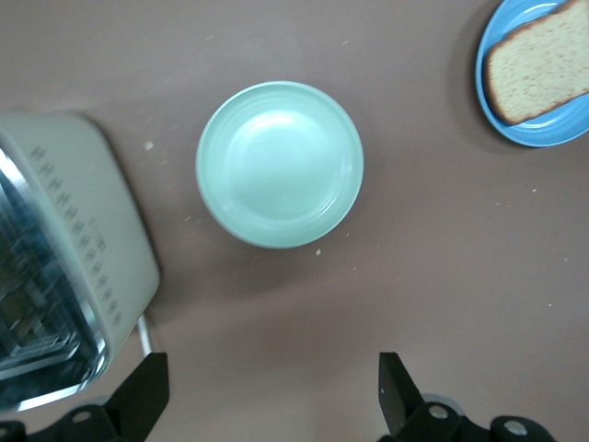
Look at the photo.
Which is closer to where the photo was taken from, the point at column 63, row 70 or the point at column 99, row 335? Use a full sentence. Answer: Measured from the camera, the closer of the point at column 63, row 70 and the point at column 99, row 335 is the point at column 99, row 335.
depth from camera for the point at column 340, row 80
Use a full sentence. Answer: Along the camera's viewing axis, the point at column 340, row 80 is 42.9 centimeters out.
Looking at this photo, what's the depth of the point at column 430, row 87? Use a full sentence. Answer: Relative to the camera, the point at column 430, row 87 sits at a depth of 44.2 centimeters.
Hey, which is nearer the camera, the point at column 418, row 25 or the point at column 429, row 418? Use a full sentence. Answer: Between the point at column 418, row 25 and the point at column 429, row 418, the one that comes first in depth is the point at column 429, row 418.
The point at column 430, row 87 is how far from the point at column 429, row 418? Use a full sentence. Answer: The actual distance between the point at column 429, row 418 and the point at column 430, row 87 is close to 42.9 centimeters.
